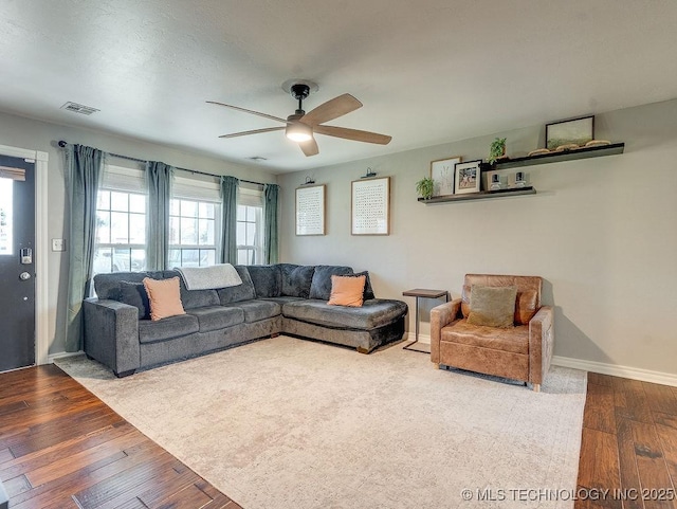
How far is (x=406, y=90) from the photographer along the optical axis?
2973 millimetres

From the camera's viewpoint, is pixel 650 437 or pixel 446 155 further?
pixel 446 155

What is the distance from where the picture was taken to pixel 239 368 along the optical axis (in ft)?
11.8

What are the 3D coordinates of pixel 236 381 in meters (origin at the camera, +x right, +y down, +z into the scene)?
(-0.93, 1.15, 3.25)

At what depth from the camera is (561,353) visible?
3.74 metres

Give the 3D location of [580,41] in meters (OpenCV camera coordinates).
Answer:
(1.53, -1.35, 2.26)

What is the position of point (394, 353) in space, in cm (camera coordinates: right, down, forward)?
(64, 114, 411)

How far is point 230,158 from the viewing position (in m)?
5.32

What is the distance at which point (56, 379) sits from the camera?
331cm

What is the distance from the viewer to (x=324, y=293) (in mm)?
5086

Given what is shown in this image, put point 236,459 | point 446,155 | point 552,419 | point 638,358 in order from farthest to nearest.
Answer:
point 446,155
point 638,358
point 552,419
point 236,459

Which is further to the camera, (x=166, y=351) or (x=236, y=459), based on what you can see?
(x=166, y=351)

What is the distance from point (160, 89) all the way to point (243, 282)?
2775 millimetres

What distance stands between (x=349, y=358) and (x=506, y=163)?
2.75 m

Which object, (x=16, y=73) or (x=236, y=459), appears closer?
(x=236, y=459)

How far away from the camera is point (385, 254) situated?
5.03m

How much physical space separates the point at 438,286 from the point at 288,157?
2.77m

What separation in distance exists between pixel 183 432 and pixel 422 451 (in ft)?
5.10

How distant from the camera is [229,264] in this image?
5.19 metres

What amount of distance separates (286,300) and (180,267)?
1.48 m

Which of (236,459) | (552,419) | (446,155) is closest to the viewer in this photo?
(236,459)

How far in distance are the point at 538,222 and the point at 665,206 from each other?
3.34 ft

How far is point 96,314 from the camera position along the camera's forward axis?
3.65 m
